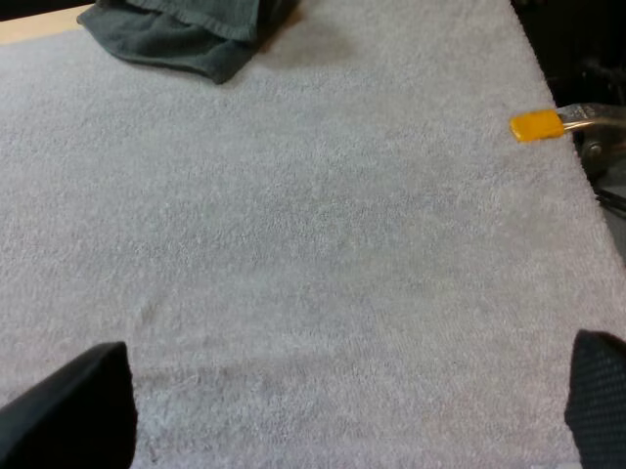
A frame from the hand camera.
**Question:** From the camera's point of view, is the surface at 415,114 more than 0.9 m away? Return a boolean.
**Answer:** false

**Question:** Please compute the straight-line distance between the surface at 478,269 and the surface at 76,48.
**Answer:** 0.492 m

**Question:** Let me know the depth of the surface at 478,269.
**Answer:** 0.372 m

